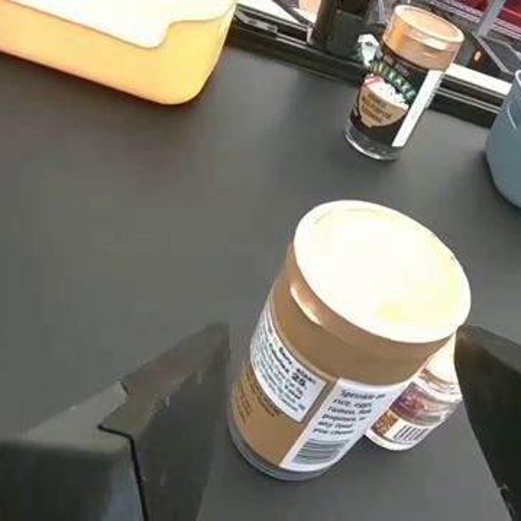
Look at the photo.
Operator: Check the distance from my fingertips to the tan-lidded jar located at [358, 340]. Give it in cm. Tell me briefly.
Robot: About 2.0 centimeters straight-line.
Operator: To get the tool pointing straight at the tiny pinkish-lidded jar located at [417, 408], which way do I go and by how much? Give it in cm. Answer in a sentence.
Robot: Move 4.0 centimeters to the right and 7.4 centimeters down to align with the tiny pinkish-lidded jar located at [417, 408].
